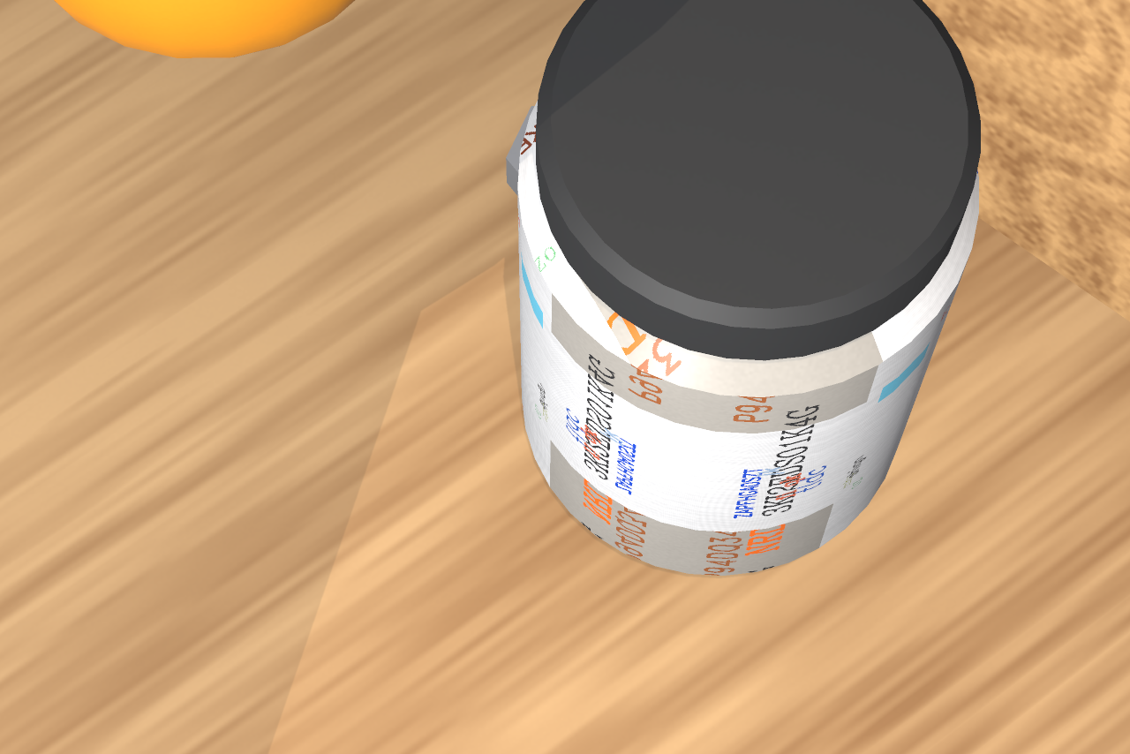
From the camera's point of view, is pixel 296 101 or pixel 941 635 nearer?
pixel 941 635

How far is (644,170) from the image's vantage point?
0.343 metres

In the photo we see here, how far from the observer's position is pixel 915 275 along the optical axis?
340 millimetres

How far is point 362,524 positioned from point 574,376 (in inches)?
3.01

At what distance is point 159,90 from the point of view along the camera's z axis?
1.537 ft

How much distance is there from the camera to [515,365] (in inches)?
17.69

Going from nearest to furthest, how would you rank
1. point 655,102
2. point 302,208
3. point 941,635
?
point 655,102, point 941,635, point 302,208

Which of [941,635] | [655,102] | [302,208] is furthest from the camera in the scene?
[302,208]

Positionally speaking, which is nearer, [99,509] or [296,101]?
[99,509]

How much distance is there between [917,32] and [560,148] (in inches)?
2.04

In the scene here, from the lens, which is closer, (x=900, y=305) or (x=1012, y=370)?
(x=900, y=305)

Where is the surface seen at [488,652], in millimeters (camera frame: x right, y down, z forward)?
(-13, 46, 430)

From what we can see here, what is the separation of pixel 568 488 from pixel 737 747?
5.1 cm

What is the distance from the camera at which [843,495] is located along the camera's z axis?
41.0 cm

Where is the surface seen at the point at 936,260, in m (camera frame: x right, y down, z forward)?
(0.050, -0.016, 0.344)

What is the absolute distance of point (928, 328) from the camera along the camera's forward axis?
0.360 metres

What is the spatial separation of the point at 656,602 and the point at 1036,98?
10.4 centimetres

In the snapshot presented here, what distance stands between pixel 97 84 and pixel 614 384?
149 mm

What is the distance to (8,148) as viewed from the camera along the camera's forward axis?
464 mm

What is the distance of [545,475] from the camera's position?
434mm

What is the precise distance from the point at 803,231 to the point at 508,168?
0.124 metres

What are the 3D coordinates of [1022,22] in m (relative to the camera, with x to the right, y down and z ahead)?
(0.071, -0.055, 0.401)

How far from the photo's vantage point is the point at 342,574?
1.427 feet
